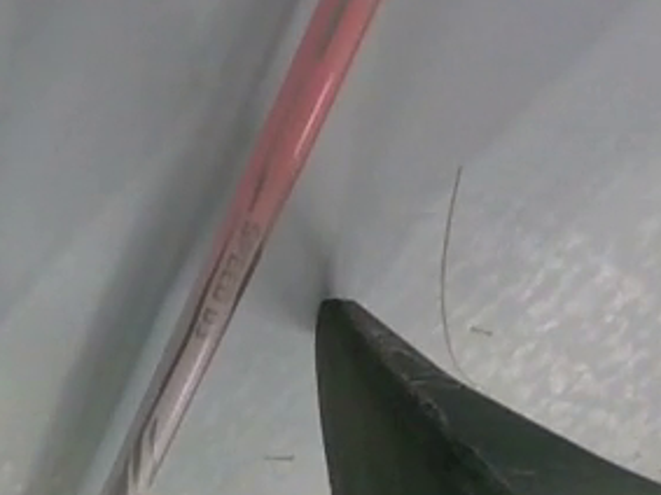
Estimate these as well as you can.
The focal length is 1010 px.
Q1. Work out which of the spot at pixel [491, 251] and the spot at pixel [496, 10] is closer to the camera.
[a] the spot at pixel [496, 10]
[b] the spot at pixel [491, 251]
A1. [a] the spot at pixel [496, 10]

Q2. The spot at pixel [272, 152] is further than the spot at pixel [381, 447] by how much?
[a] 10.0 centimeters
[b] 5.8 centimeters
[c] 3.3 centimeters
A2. [c] 3.3 centimeters

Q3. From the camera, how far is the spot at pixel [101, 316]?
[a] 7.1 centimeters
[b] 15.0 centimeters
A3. [b] 15.0 centimeters

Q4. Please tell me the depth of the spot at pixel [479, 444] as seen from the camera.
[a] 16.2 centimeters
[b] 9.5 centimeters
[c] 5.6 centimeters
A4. [b] 9.5 centimeters

